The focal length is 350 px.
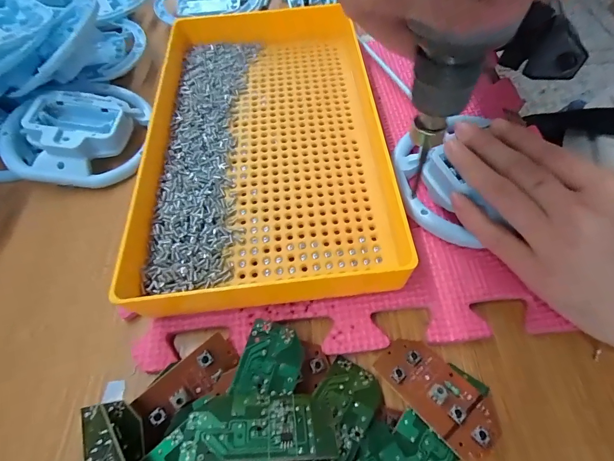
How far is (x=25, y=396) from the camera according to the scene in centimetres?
19.3

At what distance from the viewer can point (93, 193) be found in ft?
0.851

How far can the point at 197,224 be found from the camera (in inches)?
8.37

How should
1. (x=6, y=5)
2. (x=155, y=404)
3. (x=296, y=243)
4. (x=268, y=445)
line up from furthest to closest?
(x=6, y=5), (x=296, y=243), (x=155, y=404), (x=268, y=445)

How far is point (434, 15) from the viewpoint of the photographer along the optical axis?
8.9cm

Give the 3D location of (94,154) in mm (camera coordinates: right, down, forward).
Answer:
(-154, -56, 262)

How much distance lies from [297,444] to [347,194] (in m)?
0.135

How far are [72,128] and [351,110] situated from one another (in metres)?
0.206

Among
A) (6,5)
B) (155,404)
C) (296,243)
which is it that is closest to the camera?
(155,404)

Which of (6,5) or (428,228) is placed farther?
(6,5)

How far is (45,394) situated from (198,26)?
0.909 feet

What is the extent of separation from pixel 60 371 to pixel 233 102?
203 millimetres

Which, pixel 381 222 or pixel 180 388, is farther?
pixel 381 222

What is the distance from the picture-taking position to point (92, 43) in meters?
0.283

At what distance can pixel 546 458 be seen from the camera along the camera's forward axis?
0.172 meters

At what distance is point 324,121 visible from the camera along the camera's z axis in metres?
0.257

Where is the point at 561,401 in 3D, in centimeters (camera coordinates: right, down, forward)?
(13.1, 8.7, 18.3)

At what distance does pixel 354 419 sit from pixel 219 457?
0.061m

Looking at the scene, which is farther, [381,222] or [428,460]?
[381,222]

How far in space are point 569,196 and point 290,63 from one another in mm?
227

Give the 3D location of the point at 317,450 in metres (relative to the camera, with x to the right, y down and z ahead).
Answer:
(0.004, 0.086, 0.147)

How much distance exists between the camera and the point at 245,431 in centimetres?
15.2

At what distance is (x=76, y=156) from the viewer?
0.253 meters
